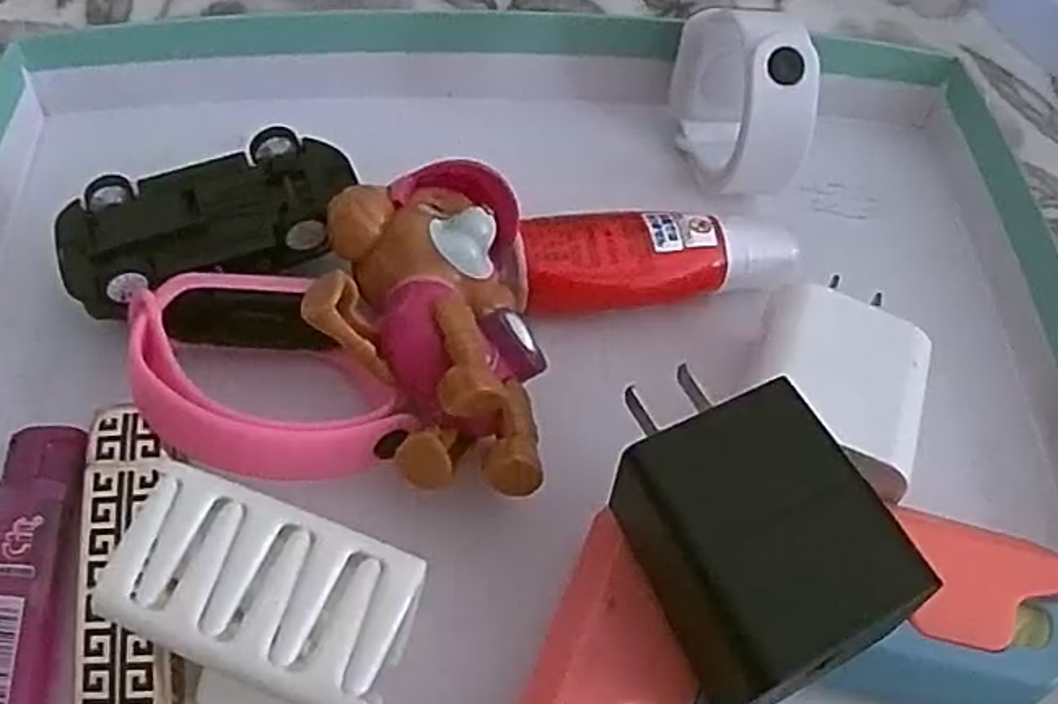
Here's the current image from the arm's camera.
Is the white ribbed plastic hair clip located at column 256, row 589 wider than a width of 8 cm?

No

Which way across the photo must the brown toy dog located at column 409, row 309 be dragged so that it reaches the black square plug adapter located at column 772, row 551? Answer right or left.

Right

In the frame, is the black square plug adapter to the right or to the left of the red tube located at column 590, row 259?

Right

